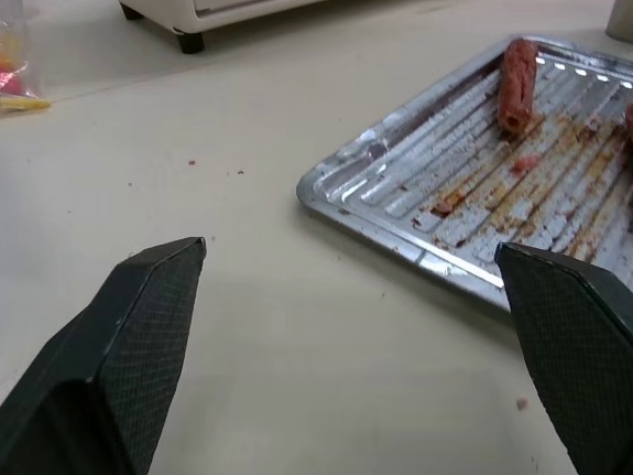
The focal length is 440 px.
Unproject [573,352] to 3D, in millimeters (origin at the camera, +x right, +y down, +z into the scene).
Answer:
(43, 19, 73)

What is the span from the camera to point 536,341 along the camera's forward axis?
8.5 centimetres

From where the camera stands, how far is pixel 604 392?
0.07 meters

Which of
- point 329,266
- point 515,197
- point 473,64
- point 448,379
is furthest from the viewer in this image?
point 473,64

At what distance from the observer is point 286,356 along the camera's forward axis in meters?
0.13

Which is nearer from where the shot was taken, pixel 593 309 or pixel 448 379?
pixel 593 309

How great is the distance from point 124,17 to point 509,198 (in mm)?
377

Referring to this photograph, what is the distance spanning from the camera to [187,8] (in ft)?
0.93

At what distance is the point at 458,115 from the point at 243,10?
17.5cm

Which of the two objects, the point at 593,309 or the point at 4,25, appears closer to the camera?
the point at 593,309

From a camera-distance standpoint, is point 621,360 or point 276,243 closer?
point 621,360

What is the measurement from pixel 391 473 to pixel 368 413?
0.02m

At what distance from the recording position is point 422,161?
0.20 metres

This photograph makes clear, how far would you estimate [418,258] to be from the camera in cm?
14.7

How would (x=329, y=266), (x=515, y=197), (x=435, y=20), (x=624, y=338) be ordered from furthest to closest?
1. (x=435, y=20)
2. (x=515, y=197)
3. (x=329, y=266)
4. (x=624, y=338)

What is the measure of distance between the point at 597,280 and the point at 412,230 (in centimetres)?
9.5

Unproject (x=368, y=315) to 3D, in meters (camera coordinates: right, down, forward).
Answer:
(0.016, 0.025, 0.139)

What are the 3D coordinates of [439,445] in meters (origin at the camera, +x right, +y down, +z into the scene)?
(0.030, 0.051, 0.106)

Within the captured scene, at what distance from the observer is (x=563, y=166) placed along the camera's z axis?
19.8 centimetres

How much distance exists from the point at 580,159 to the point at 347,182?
0.12m

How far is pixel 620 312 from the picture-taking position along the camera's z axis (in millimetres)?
65

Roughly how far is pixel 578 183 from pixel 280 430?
16.4cm

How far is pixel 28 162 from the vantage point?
0.21m
